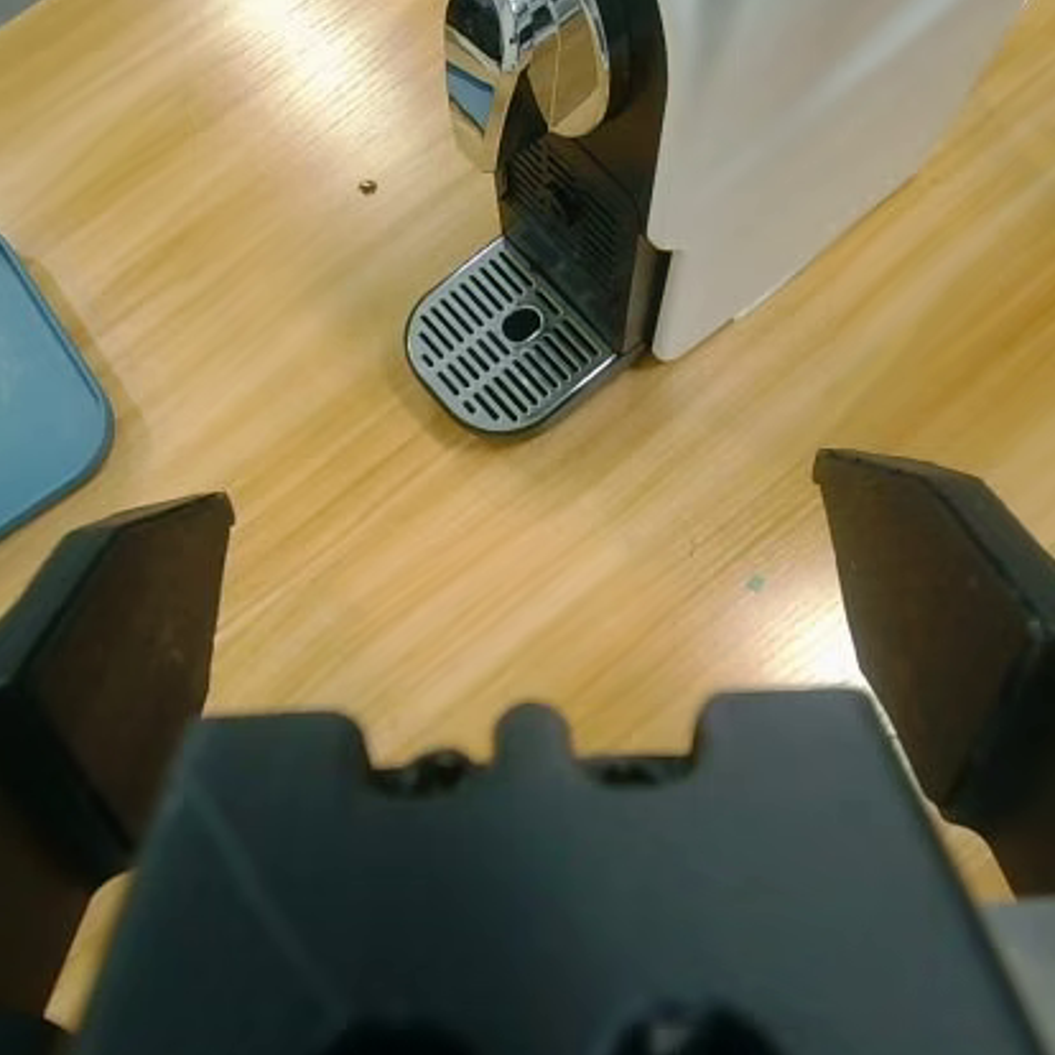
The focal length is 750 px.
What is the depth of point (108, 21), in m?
0.432
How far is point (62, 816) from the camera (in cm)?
8.1
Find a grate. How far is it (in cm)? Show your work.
Pixel: (500, 347)
Edge pixels: (444, 284), (557, 411)
Size in the image = sqrt((557 - 444)**2 + (411 - 284)**2) = 170 px
True size ~ 8.2 cm
Distance = focal length * true size / size in the image = 750 * 8.2 / 170 = 36.2 cm
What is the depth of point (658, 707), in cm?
33.1
